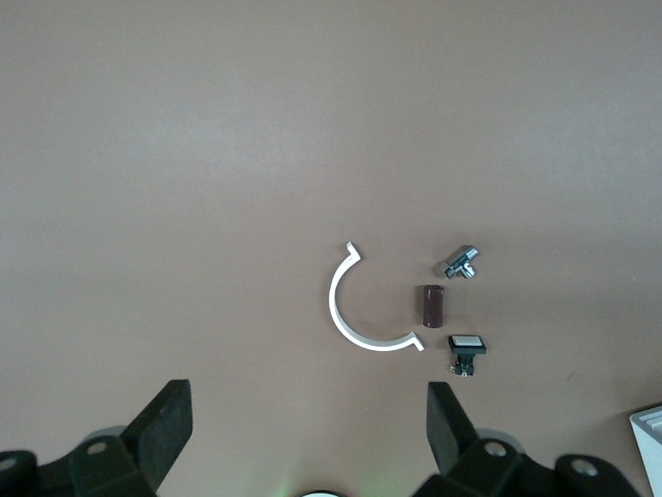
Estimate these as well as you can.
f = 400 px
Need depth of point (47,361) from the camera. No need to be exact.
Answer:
I'd say 69 cm.
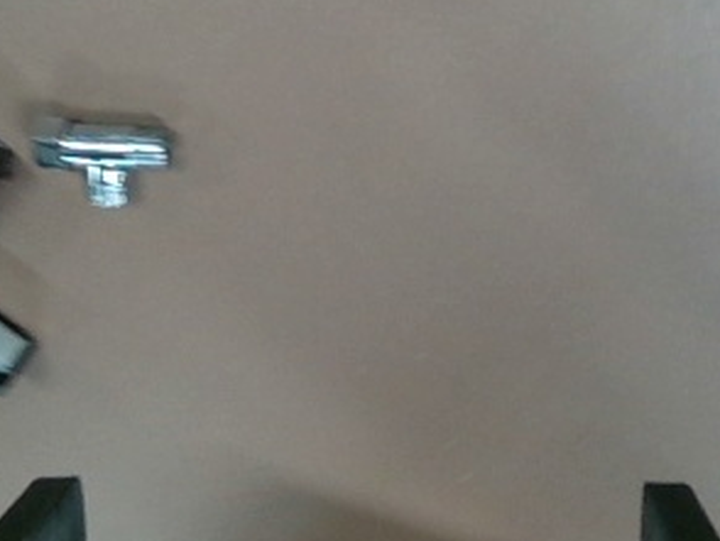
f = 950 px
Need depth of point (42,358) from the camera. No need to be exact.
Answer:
I'd say 52 cm.
